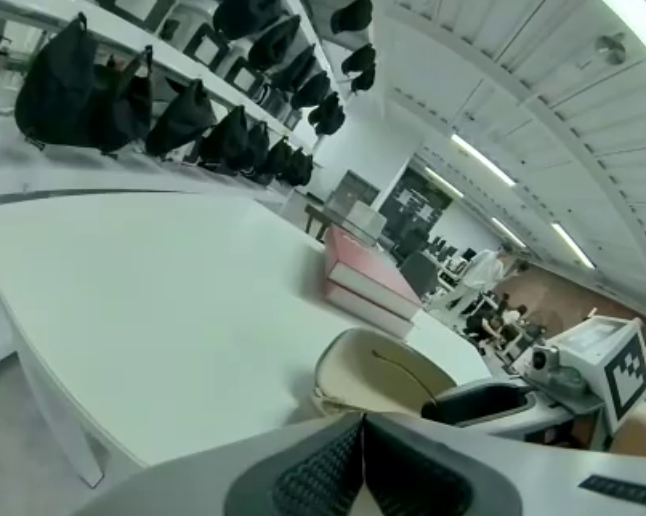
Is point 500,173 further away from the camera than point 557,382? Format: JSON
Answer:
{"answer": true}
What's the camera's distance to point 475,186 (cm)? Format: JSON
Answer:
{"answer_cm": 409}
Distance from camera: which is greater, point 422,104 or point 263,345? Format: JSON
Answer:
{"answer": "point 422,104"}
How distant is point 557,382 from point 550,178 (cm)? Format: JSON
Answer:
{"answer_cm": 414}
